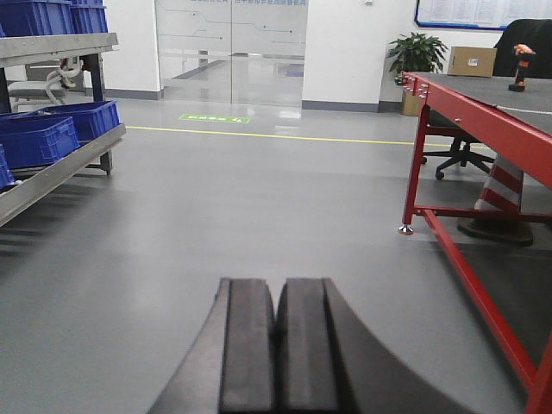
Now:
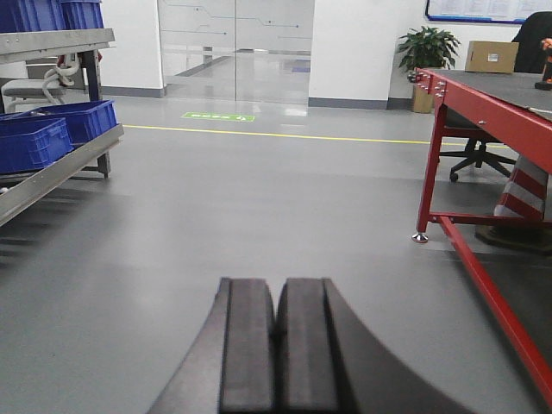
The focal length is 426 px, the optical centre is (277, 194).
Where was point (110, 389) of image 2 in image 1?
[121, 359]
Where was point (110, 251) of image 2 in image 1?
[115, 241]
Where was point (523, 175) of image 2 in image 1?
[501, 171]
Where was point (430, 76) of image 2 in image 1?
[415, 79]
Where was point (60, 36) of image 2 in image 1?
[70, 40]
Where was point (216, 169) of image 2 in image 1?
[213, 167]
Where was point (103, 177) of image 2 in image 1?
[106, 174]
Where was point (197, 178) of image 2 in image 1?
[196, 175]
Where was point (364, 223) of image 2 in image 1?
[354, 217]
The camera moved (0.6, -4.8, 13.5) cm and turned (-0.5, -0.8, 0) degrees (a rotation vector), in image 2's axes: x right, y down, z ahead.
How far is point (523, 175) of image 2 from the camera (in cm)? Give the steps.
Same point in image 1: (501, 171)
Lens distortion: small
With the camera's turn undone = (501, 171) rotated by (0.5, 0.8, 0) degrees = (509, 167)
Disparity in x = 509 − 523 = -14 px
Pixels from centre = 509 − 277 = 232 px
Depth = (focal length × move right − pixels from centre × move ahead) / disparity = (426 × 0.6 − 232 × 13.5) / (-14) = (255.6 − 3132) / (-14) = -2876.4 / (-14) = 205.5 cm
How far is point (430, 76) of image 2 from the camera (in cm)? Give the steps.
Same point in image 1: (415, 79)
Lens distortion: small
With the camera's turn undone = (415, 79) rotated by (0.5, 0.8, 0) degrees = (422, 74)
Disparity in x = 422 − 430 = -8 px, too small to triangulate
Estimated depth ≈ 212.4 cm
